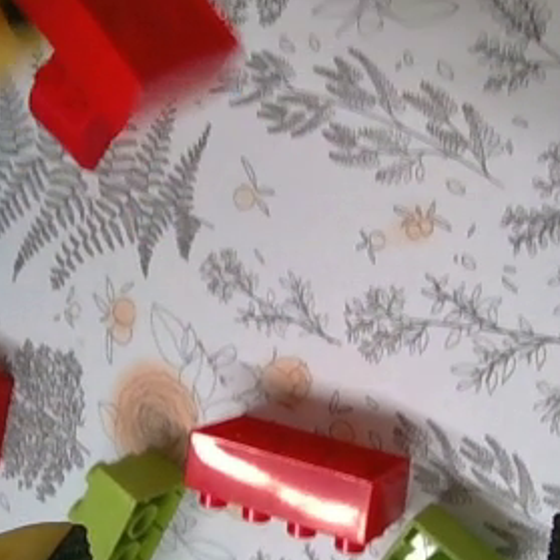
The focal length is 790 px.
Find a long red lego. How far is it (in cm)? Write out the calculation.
Location: (298, 480)
Edge pixels: (187, 453), (402, 511)
Size in pixels = sqrt((402 - 187)^2 + (511 - 453)^2) = 223 px
Real size ≈ 6.9 cm
Depth = focal length * real size / size in pixels = 790 * 6.9 / 223 = 24.4 cm
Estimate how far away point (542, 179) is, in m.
0.232
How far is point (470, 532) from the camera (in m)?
0.237
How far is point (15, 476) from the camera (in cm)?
32.2
